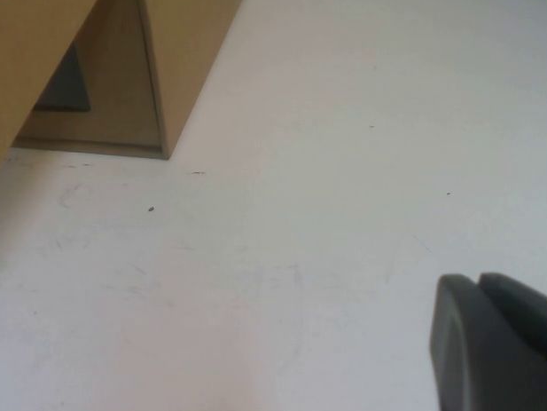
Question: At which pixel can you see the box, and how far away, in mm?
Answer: 183,44, 393 millimeters

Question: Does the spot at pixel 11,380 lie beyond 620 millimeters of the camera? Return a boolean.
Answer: false

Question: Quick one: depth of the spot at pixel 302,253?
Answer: around 315 millimeters

